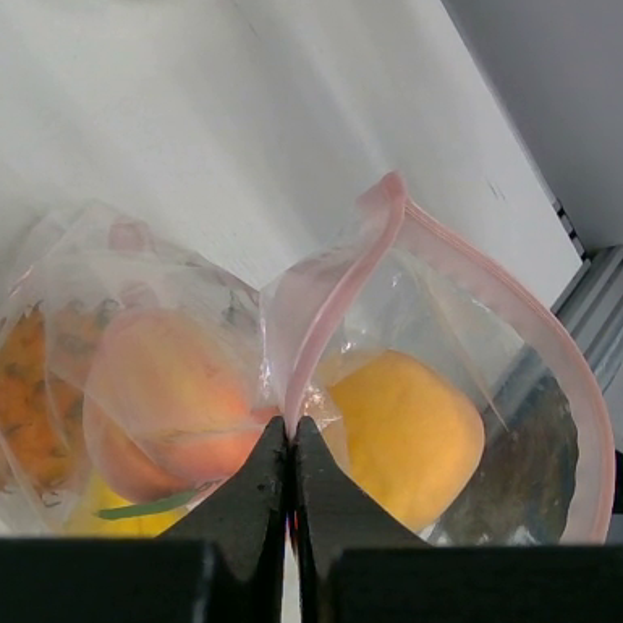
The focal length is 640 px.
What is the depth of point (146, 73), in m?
0.430
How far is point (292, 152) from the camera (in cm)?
48.8
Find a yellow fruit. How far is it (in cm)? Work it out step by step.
Position in the image: (415, 434)
Edge pixels: (339, 380), (463, 484)
Span in pixels = √((463 − 339)² + (484 − 380)²) = 162 px
Real span ≈ 6.2 cm
Depth = focal length × real span / span in pixels = 640 × 6.2 / 162 = 24.5 cm
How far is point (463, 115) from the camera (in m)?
0.598
